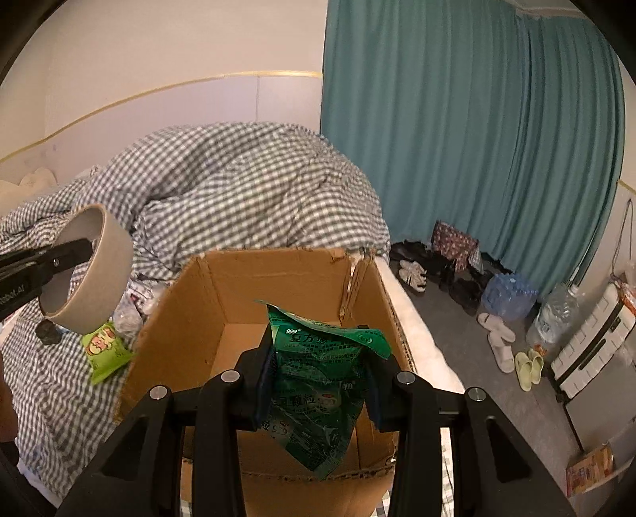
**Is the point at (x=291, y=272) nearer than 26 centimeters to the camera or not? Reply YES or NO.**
NO

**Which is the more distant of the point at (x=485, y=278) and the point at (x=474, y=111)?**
The point at (x=485, y=278)

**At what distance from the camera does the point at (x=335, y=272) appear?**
36.3 centimeters

